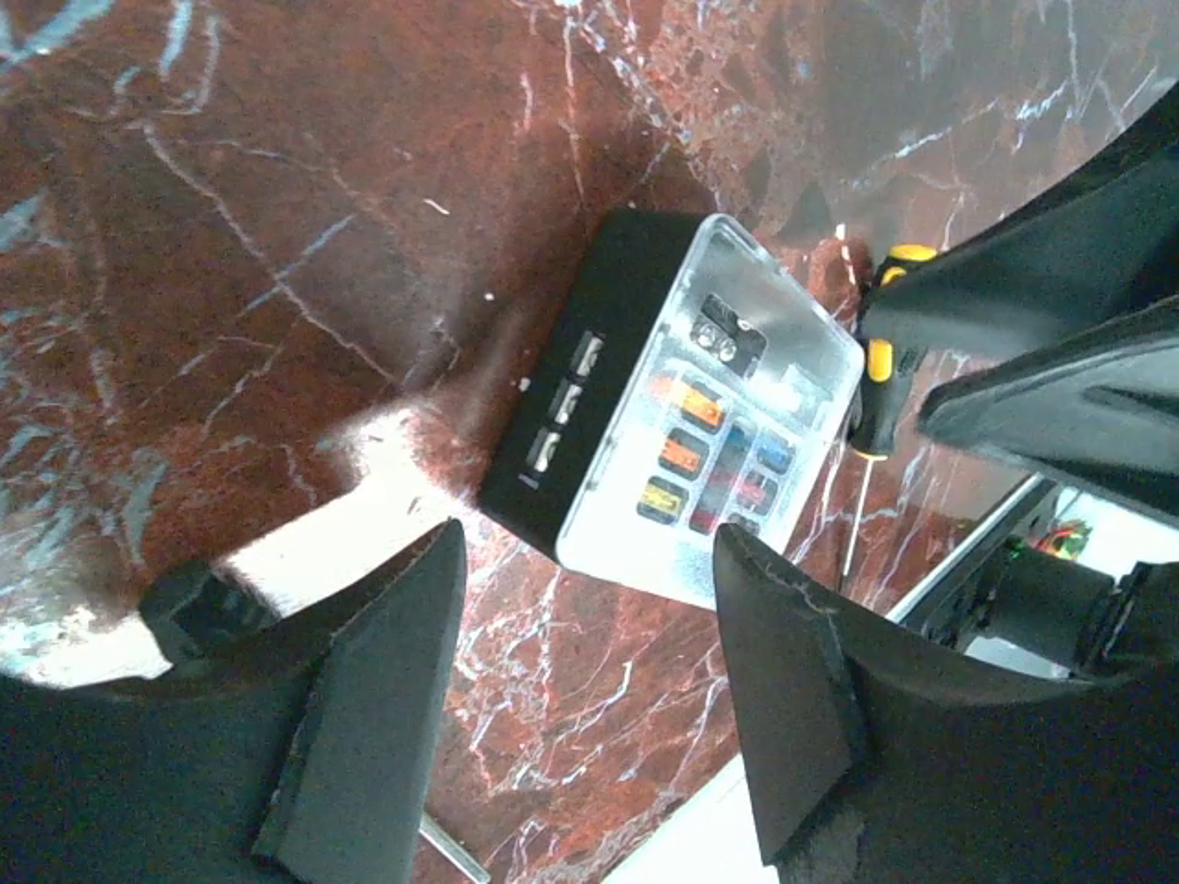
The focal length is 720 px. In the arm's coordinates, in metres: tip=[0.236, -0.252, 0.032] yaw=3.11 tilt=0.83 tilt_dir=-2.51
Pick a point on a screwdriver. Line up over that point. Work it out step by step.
Screwdriver: at (887, 385)
Where the gripper would land: (463, 471)
Gap right in the picture ≈ 0.177 m
Gap up in the picture ≈ -0.012 m (measured in the arm's xy plane; from this camera angle, the point appears above the landing spot)
Picture right, in the arm's axes = (cos(yaw), sin(yaw)) = (cos(3.11), sin(3.11)) = (-1.000, 0.032)
Picture up, in the arm's axes = (-sin(yaw), cos(yaw)) = (-0.032, -1.000)
Move = gap right × picture right + gap up × picture up = 0.177 × (-1.000, 0.032) + (-0.012) × (-0.032, -1.000) = (-0.177, 0.018) m
New position = tip + move = (0.236, -0.252) + (-0.177, 0.018) = (0.059, -0.234) m
Length of the move = √((-0.177)² + 0.018²) = 0.178 m
Lined up before the move (within 0.02 m)? 0.178 ≥ 0.02, so no
